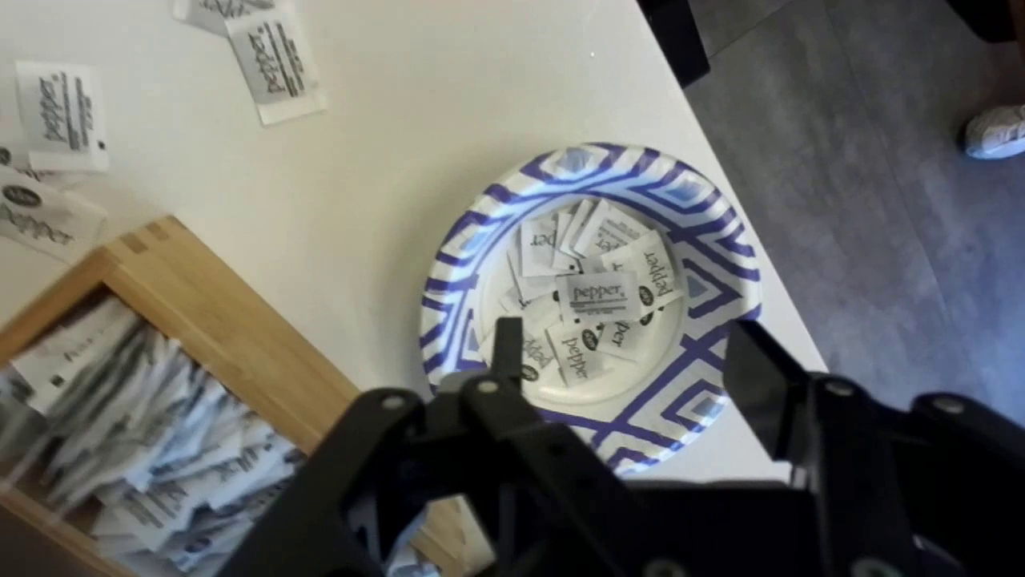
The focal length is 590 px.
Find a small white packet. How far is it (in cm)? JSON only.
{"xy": [265, 33], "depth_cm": 22.4}
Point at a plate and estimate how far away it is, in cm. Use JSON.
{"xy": [642, 411], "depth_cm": 28.0}
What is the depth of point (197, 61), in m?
0.222
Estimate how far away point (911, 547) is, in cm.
7.3
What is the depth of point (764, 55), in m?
1.093
